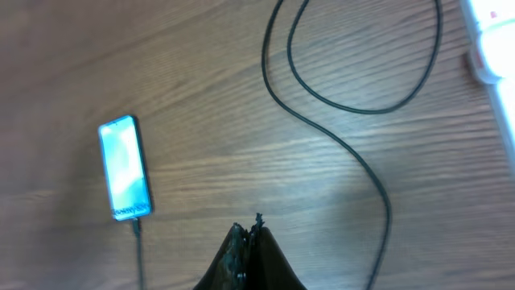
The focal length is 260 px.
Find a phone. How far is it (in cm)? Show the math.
Location: (121, 144)
Opposite edges: (115, 119), (133, 218)
Span in the image = √((133 - 115)² + (218 - 119)²) = 101 px
Actual span ≈ 15.9 cm
Depth = focal length × actual span / span in the image = 260 × 15.9 / 101 = 40.9 cm
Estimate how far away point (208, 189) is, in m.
0.369
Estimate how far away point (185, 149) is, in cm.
38.5
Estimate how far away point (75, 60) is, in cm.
47.3
